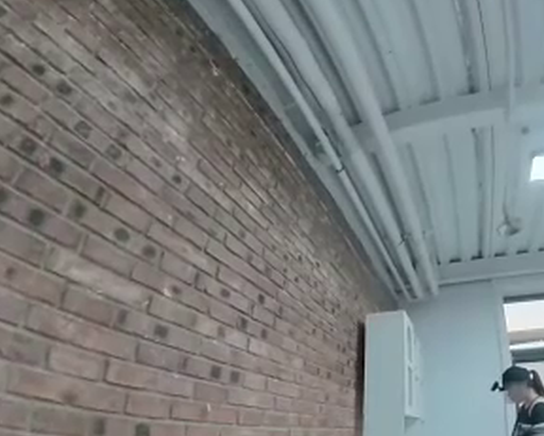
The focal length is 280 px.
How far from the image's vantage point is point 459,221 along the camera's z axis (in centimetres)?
228.5

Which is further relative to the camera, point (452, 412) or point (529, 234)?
point (529, 234)

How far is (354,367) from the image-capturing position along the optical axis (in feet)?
4.929

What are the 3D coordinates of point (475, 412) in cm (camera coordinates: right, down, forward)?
(180.2, 163.1, 170.9)

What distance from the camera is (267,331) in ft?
3.207

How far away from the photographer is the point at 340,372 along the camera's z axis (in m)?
1.345

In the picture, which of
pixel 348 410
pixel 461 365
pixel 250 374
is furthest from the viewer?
pixel 461 365

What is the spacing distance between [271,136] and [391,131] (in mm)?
729

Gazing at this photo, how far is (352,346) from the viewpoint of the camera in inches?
60.95

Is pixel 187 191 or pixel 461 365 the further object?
pixel 461 365

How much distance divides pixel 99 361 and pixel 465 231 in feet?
9.359

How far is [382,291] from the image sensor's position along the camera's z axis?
2386mm

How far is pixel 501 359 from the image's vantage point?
6.222 ft

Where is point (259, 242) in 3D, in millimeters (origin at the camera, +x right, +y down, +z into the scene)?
(-47, 90, 1103)

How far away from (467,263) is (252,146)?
2640 mm

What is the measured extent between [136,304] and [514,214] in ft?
9.078

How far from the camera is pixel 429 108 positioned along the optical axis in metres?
1.587

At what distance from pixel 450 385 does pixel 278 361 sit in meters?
2.147

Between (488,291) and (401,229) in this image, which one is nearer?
(401,229)

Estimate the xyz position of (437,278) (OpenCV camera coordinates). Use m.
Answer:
(1.764, 0.562, 2.715)

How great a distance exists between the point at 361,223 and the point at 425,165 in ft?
2.093

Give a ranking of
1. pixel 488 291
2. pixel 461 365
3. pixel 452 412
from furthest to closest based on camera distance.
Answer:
pixel 488 291 > pixel 461 365 > pixel 452 412

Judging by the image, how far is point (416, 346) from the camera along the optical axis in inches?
71.45
